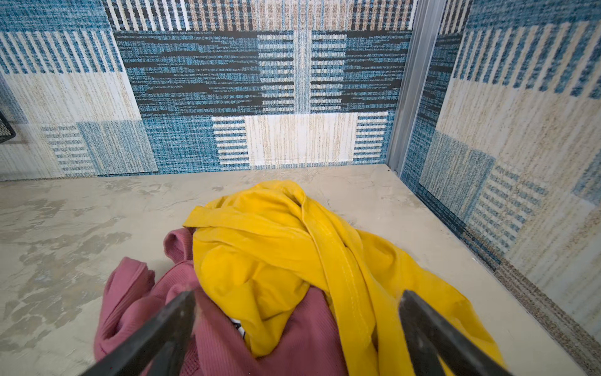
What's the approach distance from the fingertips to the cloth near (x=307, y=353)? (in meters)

The forward offset of the cloth near (x=307, y=353) from the gripper's fingertips along the tool axis is 0.019 meters.

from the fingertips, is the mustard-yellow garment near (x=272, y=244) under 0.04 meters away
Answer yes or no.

No

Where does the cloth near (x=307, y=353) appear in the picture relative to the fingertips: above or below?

In the picture, the cloth near (x=307, y=353) is below the fingertips.

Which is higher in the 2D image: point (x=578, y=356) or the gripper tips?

In the 2D image, the gripper tips appear higher than point (x=578, y=356).

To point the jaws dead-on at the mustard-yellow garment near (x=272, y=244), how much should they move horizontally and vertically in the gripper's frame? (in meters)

To line the gripper up with the mustard-yellow garment near (x=272, y=244) in its own frame, it should move 0.018 meters to the left and 0.030 meters down.

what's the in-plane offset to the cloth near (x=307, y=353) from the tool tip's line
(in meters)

Aiming the tool tip at the cloth near (x=307, y=353) without moving forward requires 0.008 meters to the right and 0.073 meters down.

